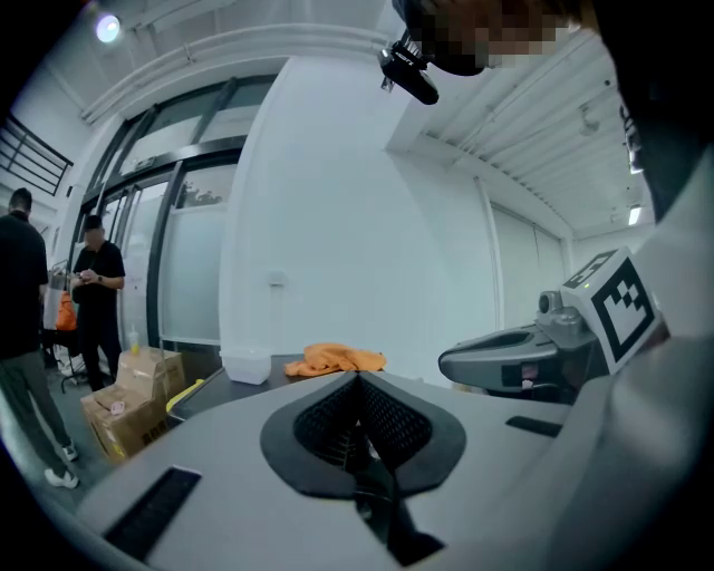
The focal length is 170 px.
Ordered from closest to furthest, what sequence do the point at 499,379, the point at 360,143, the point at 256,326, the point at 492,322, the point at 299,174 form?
the point at 499,379
the point at 256,326
the point at 299,174
the point at 360,143
the point at 492,322

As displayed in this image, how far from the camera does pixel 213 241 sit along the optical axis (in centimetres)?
120.0

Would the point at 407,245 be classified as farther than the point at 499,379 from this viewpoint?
Yes

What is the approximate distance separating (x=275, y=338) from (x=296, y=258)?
1.731ft

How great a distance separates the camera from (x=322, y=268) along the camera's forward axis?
1065 millimetres

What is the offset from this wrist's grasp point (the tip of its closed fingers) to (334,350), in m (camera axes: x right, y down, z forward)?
(-0.086, 0.172, 0.458)

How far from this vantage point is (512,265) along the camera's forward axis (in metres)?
1.642

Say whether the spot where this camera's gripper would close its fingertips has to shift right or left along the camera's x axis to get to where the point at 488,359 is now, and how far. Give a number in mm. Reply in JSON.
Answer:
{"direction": "right", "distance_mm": 87}

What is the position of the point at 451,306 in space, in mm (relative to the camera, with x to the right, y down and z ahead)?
(767, 158, 1252)

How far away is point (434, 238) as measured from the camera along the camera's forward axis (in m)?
1.258

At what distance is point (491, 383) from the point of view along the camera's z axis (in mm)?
93

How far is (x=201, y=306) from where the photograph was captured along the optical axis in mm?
1141

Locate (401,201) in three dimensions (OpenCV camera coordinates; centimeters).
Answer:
(35.1, -67.1, 121.6)

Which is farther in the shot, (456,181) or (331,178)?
(456,181)

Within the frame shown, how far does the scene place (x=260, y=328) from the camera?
960mm

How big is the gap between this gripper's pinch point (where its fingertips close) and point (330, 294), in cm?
97.1

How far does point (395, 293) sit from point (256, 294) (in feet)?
3.024

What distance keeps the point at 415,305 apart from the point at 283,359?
92.7cm

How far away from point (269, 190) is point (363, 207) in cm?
68.6

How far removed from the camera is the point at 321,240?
1.075 m

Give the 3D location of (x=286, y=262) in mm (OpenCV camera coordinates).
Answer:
(-445, -153, 1020)

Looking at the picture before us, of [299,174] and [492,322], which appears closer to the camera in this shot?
[299,174]

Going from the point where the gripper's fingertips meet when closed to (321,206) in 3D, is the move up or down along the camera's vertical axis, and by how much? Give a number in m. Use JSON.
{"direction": "up", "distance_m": 0.606}

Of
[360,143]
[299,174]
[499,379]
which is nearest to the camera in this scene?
[499,379]

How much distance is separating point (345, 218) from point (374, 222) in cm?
20.9

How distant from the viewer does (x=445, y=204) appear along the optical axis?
131.4cm

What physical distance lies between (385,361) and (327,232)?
0.862m
